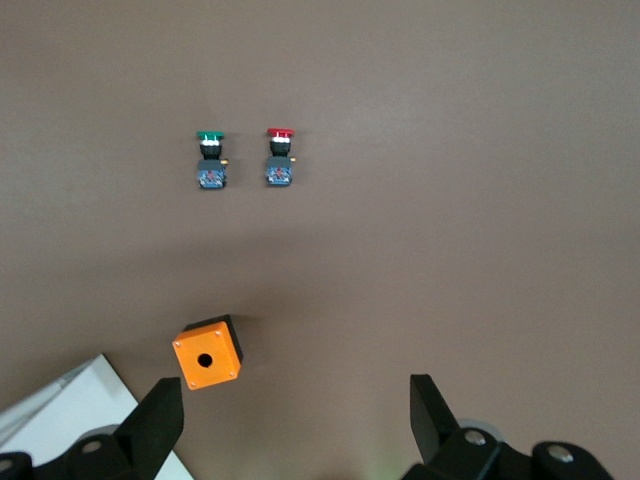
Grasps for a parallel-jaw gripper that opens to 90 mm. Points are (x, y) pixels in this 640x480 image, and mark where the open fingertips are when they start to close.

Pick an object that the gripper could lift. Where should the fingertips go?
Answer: [[261, 169], [298, 171]]

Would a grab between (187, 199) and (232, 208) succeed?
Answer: No

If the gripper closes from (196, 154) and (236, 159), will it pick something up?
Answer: Yes

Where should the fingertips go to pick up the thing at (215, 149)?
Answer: [[195, 160], [235, 160]]

